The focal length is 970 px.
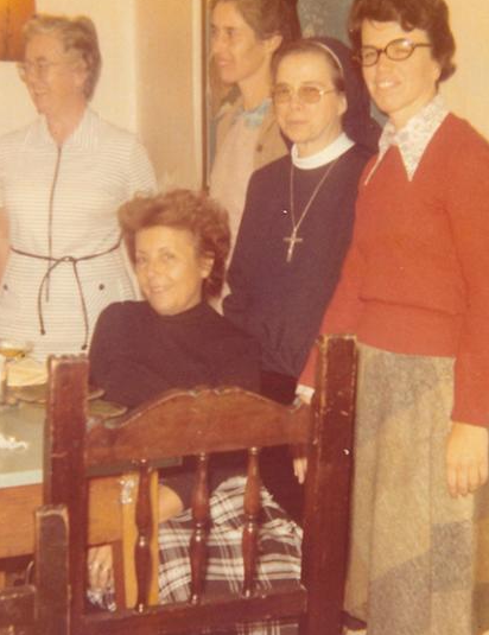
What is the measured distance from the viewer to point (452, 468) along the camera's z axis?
59.0 inches

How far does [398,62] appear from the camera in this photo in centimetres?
157

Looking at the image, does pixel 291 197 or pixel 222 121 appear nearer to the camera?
pixel 291 197

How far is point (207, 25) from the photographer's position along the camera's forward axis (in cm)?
298

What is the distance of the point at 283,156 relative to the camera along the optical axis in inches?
85.6

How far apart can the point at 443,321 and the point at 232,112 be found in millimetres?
1243

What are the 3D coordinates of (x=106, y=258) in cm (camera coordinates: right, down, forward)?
(-40, -17, 280)

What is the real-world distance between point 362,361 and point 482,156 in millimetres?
391

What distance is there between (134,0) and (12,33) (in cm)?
47

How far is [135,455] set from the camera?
1027 millimetres

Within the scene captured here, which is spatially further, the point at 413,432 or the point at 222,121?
the point at 222,121

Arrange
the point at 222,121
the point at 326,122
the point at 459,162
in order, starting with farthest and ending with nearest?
the point at 222,121
the point at 326,122
the point at 459,162

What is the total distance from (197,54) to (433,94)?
1.59m

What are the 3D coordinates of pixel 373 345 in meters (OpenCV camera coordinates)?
(0.22, 0.05, 1.63)

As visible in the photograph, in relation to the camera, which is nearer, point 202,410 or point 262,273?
point 202,410

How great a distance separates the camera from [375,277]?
64.4 inches

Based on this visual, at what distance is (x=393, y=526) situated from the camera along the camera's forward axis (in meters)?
1.58

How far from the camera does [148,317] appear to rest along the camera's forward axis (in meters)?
2.06

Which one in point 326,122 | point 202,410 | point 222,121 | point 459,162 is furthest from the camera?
point 222,121

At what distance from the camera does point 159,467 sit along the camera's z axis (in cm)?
157

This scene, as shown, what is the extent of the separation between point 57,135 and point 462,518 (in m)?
1.74

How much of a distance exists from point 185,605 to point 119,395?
919 millimetres

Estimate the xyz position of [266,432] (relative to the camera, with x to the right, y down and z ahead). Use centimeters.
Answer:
(2, 13, 107)
